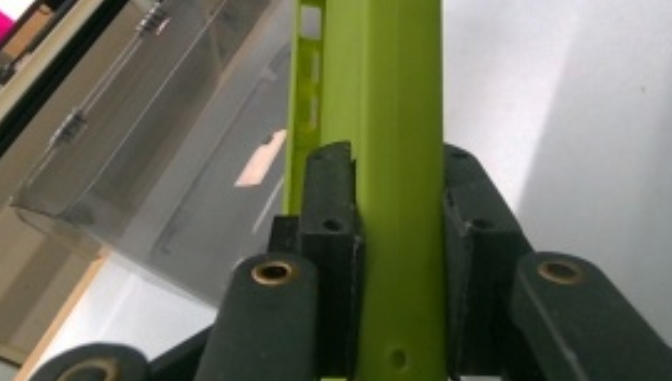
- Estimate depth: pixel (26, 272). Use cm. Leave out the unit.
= 135
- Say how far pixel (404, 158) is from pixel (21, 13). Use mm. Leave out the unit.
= 1908
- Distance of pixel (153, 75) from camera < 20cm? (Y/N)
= N.
